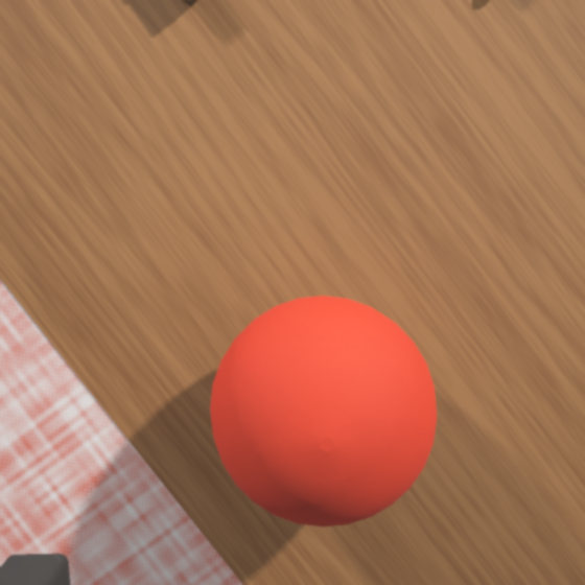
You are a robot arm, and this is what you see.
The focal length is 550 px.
Of the two, the ball at [323, 412] and the spot at pixel [271, 96], which is closest to the camera?
The ball at [323, 412]
How far does the spot at pixel [545, 530] lie from the point of view of this shot, in inches?
Around 6.7 in
Quick one: depth of the spot at pixel [210, 311], in inches?
Around 6.6 in
what is distance of the spot at pixel [426, 259] to the camera
Report lengths in inches.
Around 6.5 in
what depth is the spot at pixel [169, 443] at
Report lengths in inches.
Around 6.7 in
In three-dimensional space, how far apart are the spot at pixel [169, 443] and the ball at [323, 412], in inches?
Around 3.0 in
